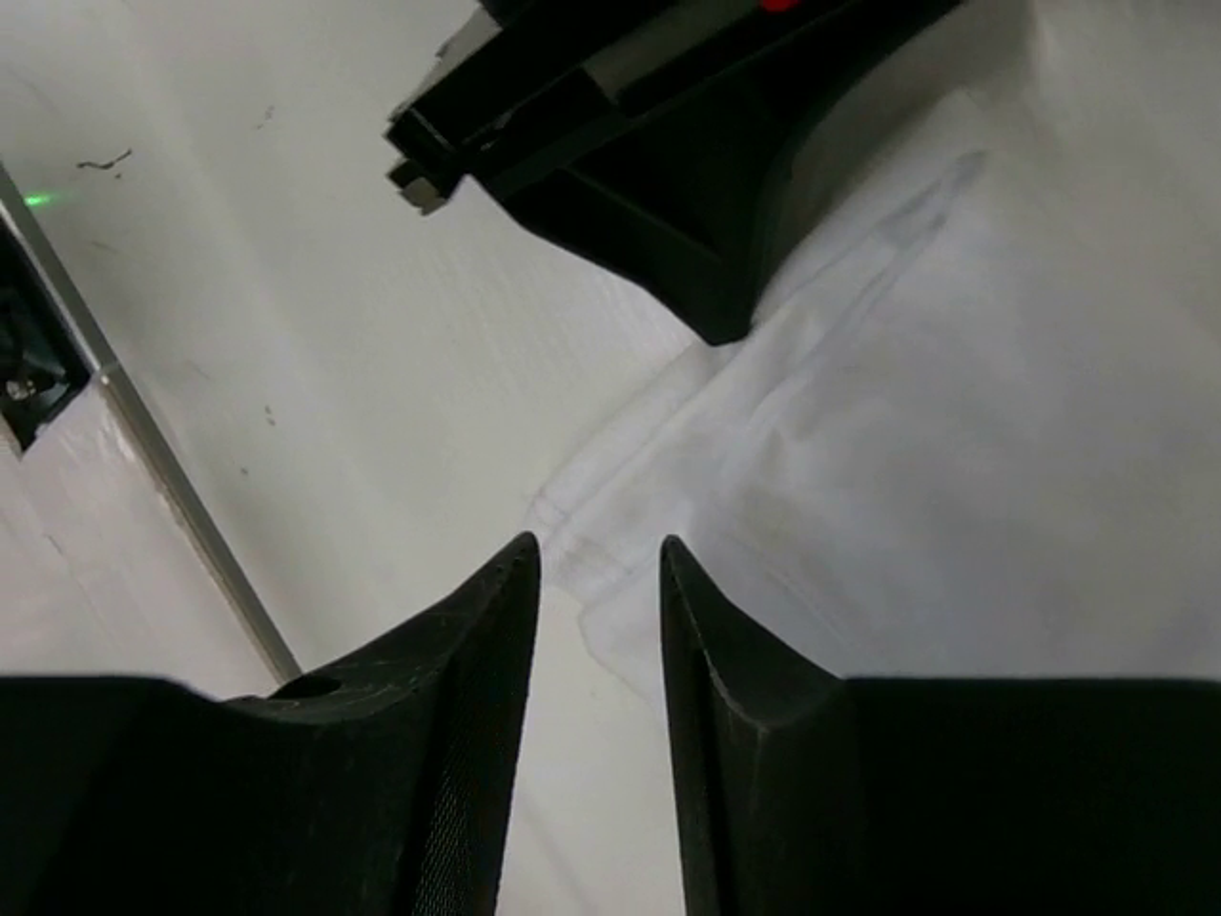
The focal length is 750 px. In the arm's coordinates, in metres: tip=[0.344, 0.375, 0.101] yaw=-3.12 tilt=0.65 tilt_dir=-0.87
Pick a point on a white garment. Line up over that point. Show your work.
White garment: at (947, 468)
Where the gripper would land: (728, 428)
Offset right in the image: about 0.059 m
Offset up in the image: about -0.002 m
Image right, in the arm's axes = (cos(yaw), sin(yaw)) = (cos(-3.12), sin(-3.12)) = (-1.000, -0.022)
Image up, in the arm's axes = (-sin(yaw), cos(yaw)) = (0.022, -1.000)
Move = offset right * image right + offset up * image up = 0.059 * (-1.000, -0.022) + (-0.002) * (0.022, -1.000) = (-0.059, 0.001) m
Goal = tip + move = (0.344, 0.375) + (-0.059, 0.001) = (0.285, 0.376) m
Distance to move = sqrt((-0.059)^2 + 0.001^2) = 0.059 m
Lined up before moving (within 0.02 m)? 0.059 >= 0.02, so no
